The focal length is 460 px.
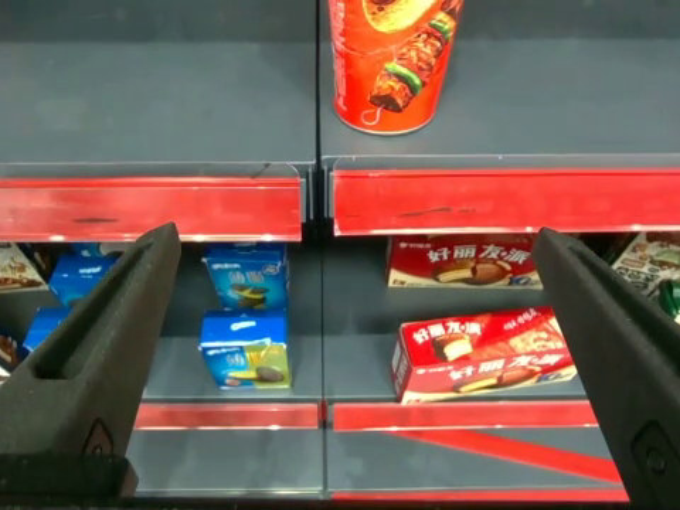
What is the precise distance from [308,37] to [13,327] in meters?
0.565

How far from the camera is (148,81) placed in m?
0.323

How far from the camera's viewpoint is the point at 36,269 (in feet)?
2.024

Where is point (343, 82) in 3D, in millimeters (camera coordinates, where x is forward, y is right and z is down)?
(279, 2, -104)

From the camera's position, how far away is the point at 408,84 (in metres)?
0.274

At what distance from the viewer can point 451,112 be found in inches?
12.40

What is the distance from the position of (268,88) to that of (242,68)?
31mm

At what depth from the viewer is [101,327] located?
8.6 centimetres

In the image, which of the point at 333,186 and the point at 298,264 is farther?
the point at 298,264

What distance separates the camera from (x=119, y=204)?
27.4cm

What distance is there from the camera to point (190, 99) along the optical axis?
0.312 meters

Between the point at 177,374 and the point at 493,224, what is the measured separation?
47.9cm

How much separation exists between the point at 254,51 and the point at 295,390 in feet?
1.396

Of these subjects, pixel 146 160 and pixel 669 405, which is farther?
pixel 146 160

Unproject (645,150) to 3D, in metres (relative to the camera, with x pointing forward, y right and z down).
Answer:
(0.296, 0.193, -0.066)

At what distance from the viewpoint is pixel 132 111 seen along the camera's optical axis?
302 millimetres

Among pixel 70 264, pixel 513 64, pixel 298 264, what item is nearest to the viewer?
pixel 513 64

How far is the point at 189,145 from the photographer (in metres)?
0.284

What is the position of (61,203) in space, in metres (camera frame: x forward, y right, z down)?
(0.270, -0.167, -0.031)

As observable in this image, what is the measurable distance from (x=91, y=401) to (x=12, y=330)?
0.679 meters

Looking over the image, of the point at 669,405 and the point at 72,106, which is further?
the point at 72,106

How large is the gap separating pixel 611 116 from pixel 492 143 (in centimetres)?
8.9

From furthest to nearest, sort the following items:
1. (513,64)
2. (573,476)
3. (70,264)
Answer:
1. (573,476)
2. (70,264)
3. (513,64)
